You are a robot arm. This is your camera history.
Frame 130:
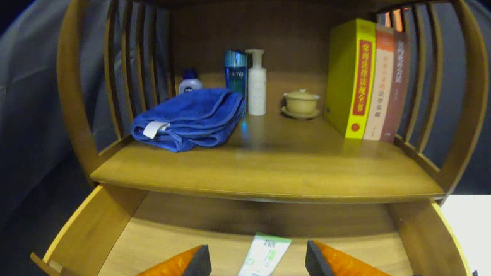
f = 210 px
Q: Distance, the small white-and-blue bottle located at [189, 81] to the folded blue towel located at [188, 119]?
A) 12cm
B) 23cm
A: B
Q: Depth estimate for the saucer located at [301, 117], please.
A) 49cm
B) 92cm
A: A
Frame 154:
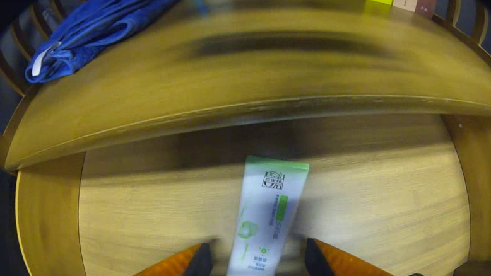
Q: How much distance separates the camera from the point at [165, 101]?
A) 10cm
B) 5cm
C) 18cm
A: A
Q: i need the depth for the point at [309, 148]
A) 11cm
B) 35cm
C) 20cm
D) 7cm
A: C
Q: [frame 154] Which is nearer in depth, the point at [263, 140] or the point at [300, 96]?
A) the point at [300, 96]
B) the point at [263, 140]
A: A
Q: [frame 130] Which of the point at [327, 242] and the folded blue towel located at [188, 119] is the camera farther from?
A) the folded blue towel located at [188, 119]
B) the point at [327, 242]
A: A
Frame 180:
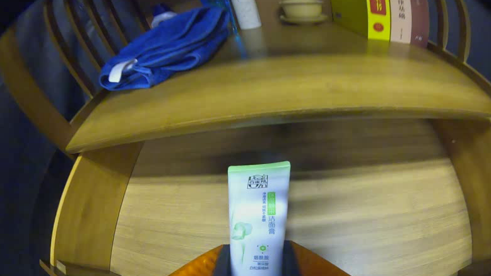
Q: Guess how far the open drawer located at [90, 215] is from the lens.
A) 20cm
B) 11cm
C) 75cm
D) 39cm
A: A
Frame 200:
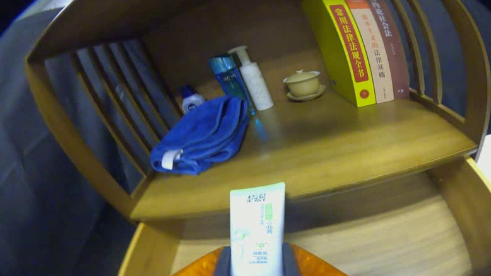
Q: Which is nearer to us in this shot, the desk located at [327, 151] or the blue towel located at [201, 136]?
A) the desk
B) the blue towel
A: A
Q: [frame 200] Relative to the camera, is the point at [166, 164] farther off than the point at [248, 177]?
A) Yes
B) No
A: A
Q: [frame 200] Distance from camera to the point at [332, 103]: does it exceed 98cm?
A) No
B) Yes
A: A
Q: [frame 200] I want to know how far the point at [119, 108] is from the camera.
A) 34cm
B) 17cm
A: A
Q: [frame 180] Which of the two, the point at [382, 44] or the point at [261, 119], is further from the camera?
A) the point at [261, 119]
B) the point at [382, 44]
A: B
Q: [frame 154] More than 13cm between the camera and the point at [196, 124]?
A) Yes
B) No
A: B
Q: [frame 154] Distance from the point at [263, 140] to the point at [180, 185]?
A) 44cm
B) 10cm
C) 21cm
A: B
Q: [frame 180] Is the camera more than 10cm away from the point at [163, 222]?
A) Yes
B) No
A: A
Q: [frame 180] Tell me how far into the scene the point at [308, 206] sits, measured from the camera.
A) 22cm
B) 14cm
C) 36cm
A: A
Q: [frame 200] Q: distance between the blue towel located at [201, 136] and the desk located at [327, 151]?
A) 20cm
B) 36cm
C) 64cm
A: A
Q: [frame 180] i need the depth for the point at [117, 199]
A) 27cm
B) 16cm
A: A
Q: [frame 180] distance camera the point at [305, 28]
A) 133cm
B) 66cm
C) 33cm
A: C
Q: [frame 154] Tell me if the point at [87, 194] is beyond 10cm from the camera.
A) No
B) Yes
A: B
